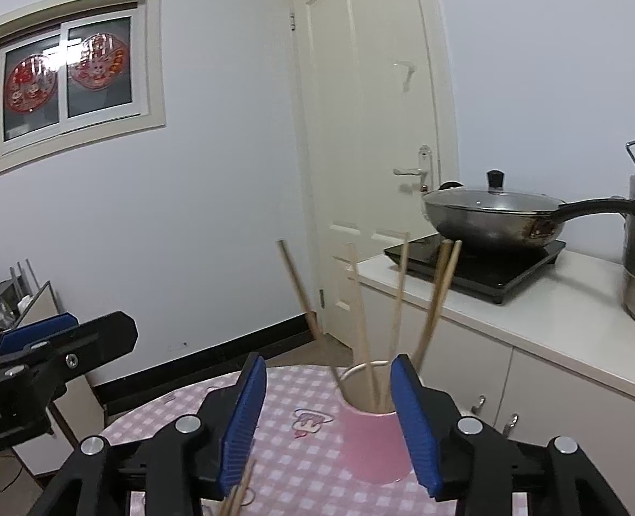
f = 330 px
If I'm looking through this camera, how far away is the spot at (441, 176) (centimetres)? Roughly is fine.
The spot at (441, 176) sits about 100 centimetres away.
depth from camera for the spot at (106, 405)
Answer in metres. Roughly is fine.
I'd say 1.39 metres.
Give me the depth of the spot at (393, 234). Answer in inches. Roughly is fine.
Somewhere near 50 inches.
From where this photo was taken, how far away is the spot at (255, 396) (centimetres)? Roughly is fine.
Close to 10 centimetres.
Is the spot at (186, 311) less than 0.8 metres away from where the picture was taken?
Nope
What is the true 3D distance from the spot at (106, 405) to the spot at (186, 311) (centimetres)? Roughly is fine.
~70 centimetres
